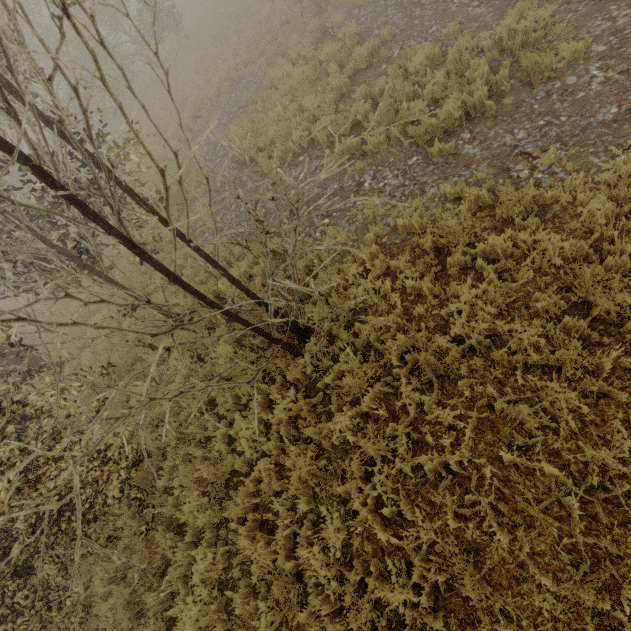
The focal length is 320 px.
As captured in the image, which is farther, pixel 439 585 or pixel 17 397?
pixel 17 397

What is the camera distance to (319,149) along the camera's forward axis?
8.87m

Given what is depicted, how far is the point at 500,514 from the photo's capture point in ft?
11.7

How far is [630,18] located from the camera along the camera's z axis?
5.69m

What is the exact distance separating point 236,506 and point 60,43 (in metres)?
5.88

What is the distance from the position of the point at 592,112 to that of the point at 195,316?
8.43m

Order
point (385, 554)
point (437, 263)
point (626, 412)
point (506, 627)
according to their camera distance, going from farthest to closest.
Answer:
point (437, 263)
point (385, 554)
point (626, 412)
point (506, 627)

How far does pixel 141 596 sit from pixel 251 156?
37.5 feet

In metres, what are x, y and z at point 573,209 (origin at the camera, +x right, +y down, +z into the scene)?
(3.76, -1.54, 4.67)

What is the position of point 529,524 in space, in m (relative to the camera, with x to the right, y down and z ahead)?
(2.28, 2.23, 3.40)

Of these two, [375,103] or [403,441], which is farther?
[375,103]

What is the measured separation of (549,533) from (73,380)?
4684 mm

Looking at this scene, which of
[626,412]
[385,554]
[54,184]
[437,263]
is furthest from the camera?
[437,263]

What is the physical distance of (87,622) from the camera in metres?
5.29

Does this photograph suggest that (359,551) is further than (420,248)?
No

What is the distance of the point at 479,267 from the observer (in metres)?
4.88

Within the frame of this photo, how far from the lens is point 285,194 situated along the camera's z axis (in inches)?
118

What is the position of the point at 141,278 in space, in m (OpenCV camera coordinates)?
(-5.35, -1.14, 9.84)

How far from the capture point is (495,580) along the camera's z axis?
3337 mm

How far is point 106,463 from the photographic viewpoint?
4.71 m

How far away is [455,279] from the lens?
5101 millimetres

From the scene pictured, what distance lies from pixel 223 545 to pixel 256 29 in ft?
64.9

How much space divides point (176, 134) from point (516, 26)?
14547 millimetres
